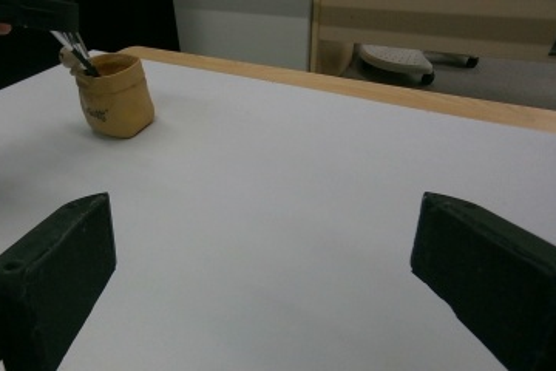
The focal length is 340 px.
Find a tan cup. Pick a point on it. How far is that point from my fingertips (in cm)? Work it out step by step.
Where the fingertips would meet: at (258, 205), depth ≈ 11.2 cm
Tan cup: at (113, 93), depth ≈ 35.8 cm
Forward = object depth - fingertip depth = 35.8 - 11.2 = 24.6 cm
Right of the fingertips ≈ -13.6 cm
Down from the fingertips ≈ -10.5 cm
Straight-line distance = √(forward² + right² + down²) = √(24.6² + (-13.6)² + (-10.5)²) = 30.0 cm
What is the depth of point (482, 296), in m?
0.074
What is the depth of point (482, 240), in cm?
7.3
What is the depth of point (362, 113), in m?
0.391
